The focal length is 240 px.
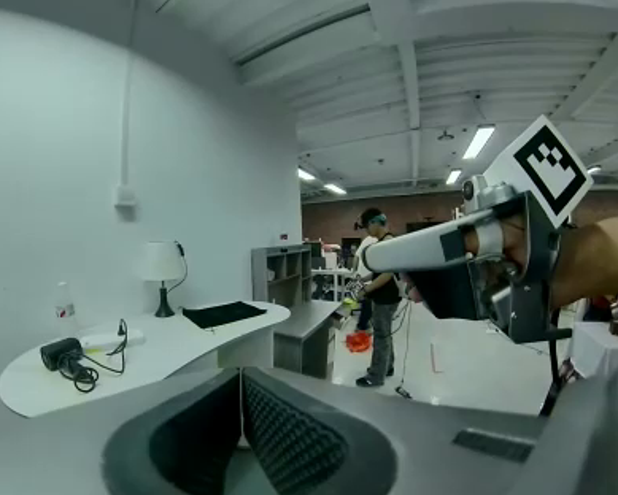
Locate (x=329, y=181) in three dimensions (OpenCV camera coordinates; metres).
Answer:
(0.454, -1.359, 5.013)

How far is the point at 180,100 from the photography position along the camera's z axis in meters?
1.146

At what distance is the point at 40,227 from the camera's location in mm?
524

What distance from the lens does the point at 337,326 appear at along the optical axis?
2.193 metres

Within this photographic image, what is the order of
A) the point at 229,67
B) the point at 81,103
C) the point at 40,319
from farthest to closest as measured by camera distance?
1. the point at 229,67
2. the point at 81,103
3. the point at 40,319

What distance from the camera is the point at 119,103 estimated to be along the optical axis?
0.807 meters

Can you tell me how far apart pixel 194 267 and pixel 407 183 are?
5415mm

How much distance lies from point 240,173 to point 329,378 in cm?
203.4

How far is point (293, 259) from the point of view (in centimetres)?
218.4

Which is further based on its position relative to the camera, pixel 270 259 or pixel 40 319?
pixel 270 259

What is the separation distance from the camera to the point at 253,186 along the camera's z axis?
180.6cm

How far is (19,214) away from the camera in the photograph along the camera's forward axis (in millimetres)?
449

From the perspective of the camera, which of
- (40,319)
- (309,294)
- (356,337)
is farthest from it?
(356,337)

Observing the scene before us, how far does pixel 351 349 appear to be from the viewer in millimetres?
2839

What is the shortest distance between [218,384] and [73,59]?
54.79 inches

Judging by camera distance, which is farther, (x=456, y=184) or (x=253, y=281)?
(x=456, y=184)

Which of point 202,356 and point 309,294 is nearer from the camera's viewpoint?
point 202,356

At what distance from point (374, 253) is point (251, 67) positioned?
210.4cm

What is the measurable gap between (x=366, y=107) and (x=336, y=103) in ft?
1.193

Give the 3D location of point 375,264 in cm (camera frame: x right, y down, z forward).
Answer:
(5.6, 1.4, 20.7)

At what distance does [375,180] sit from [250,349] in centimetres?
496.7

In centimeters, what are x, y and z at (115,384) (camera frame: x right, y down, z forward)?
(-45.7, 35.0, 41.0)

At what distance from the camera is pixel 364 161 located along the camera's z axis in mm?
4561
